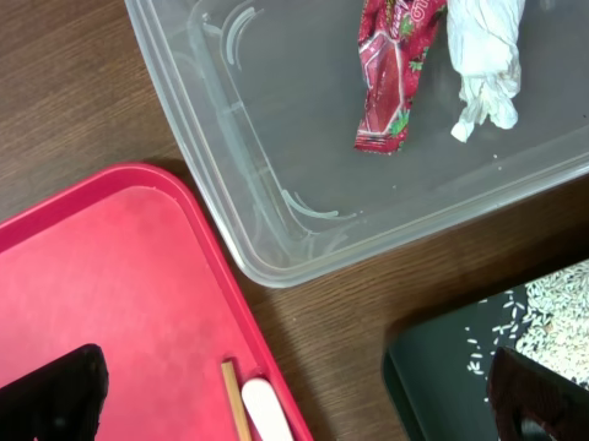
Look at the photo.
Q: What's the camera's distance to point (114, 142)?
A: around 27.4 cm
Q: For this image, determine the depth of point (480, 72).
A: around 22.2 cm
Q: From where this photo was taken, how far away is point (339, 357)?
A: around 26.4 cm
Q: Which one's nearer, point (201, 128) or point (318, 22)?
A: point (201, 128)
Q: Tell me the distance from the camera to point (574, 109).
A: around 24.5 cm
Q: what is distance of point (52, 175) to the camera
A: around 27.9 cm
